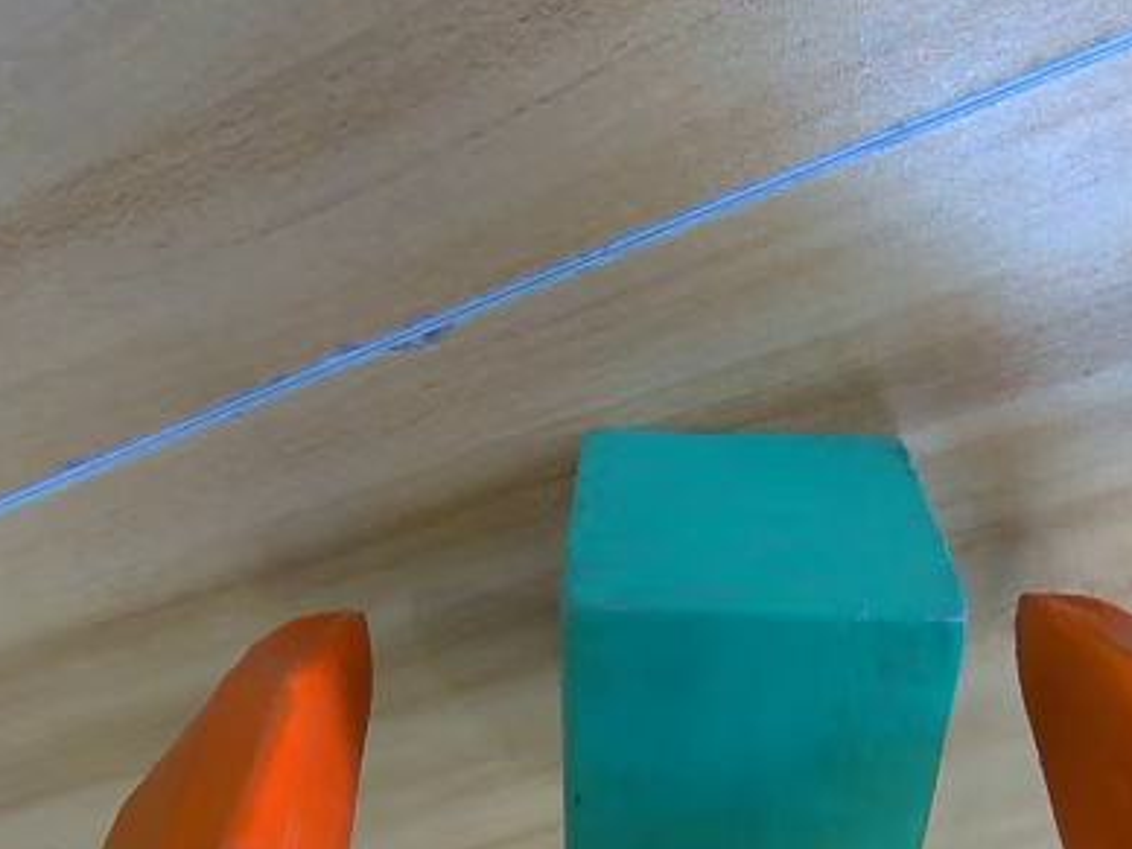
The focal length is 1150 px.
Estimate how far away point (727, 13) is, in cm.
11.8
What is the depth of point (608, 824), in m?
0.125
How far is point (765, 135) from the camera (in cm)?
12.5
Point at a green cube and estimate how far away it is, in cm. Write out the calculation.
Pixel: (760, 582)
Endpoints: (565, 662), (962, 669)
Span in pixels = sqrt((962 - 565)^2 + (669 - 662)^2) = 397 px
True span ≈ 3.9 cm
Distance from the camera = focal length * true span / span in pixels = 1150 * 3.9 / 397 = 11.3 cm
